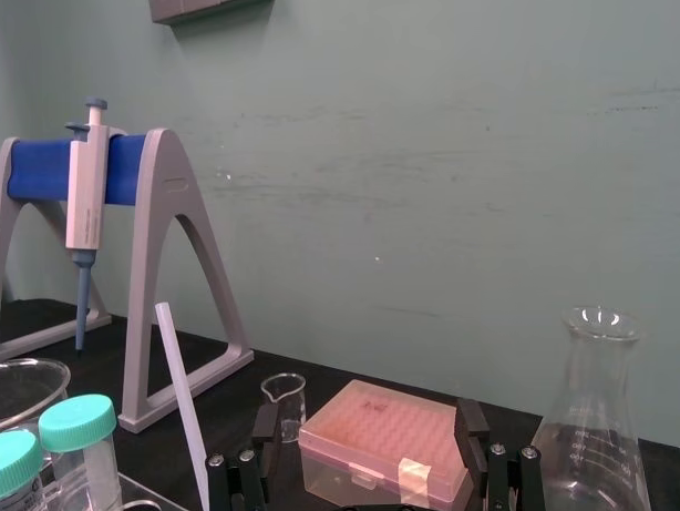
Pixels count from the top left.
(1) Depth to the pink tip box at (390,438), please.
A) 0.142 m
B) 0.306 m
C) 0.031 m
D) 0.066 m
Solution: B)
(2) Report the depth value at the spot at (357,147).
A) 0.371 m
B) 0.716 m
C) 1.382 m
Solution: B)
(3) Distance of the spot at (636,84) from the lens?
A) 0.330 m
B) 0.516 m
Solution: B)
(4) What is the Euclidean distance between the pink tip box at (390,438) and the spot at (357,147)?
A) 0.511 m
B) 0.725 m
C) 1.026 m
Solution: A)
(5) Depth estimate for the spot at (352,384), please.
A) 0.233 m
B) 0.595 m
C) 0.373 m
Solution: C)
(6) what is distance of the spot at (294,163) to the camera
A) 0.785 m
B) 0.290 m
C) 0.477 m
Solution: A)
